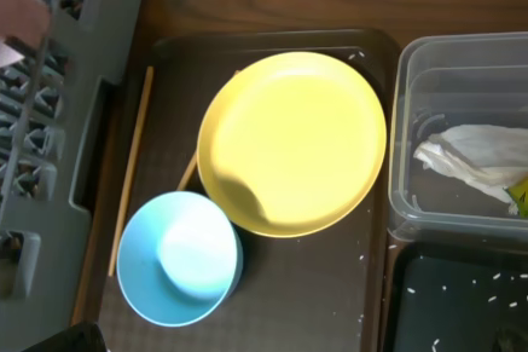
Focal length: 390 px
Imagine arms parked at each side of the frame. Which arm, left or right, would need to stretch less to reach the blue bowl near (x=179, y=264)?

left

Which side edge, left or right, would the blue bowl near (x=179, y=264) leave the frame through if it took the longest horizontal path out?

right

